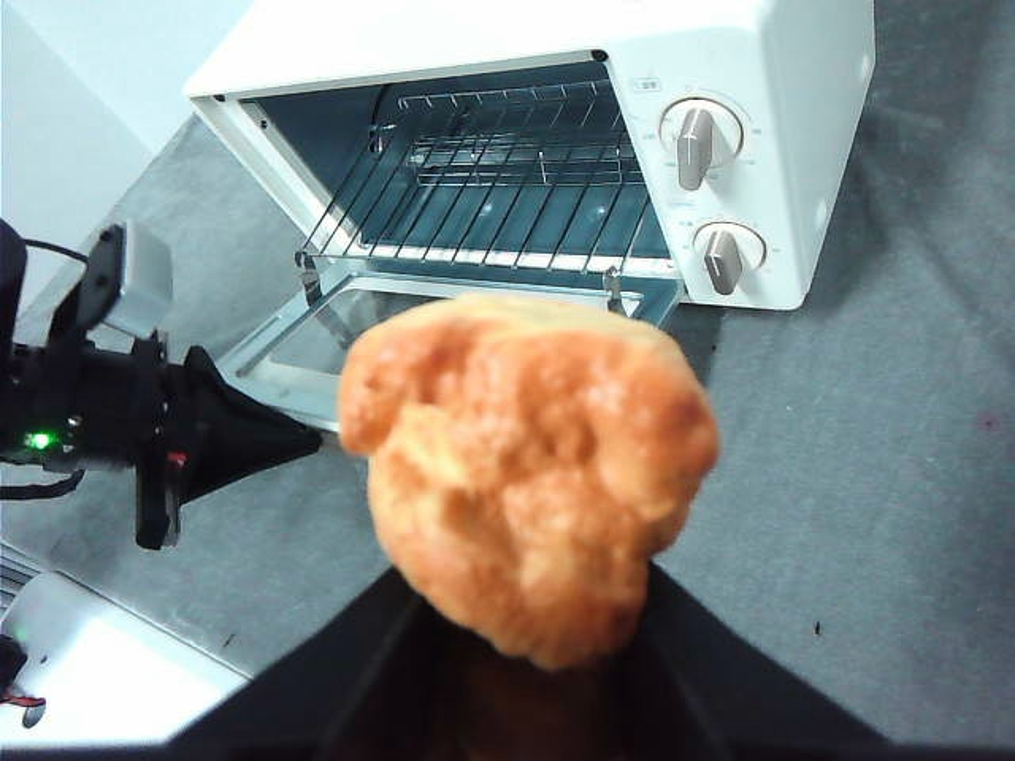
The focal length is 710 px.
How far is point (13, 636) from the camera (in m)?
0.532
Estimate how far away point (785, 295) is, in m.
0.390
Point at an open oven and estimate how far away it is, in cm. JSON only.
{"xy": [793, 143], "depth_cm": 32.3}
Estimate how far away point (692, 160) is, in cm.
31.2
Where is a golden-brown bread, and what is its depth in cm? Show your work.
Pixel: (532, 478)
Endpoints: (341, 376), (675, 537)
Apparent size = √((675 - 341)² + (537 - 376)²) = 371 px
True size ≈ 4.7 cm
Distance = focal length × true size / apparent size = 710 × 4.7 / 371 = 9.0 cm
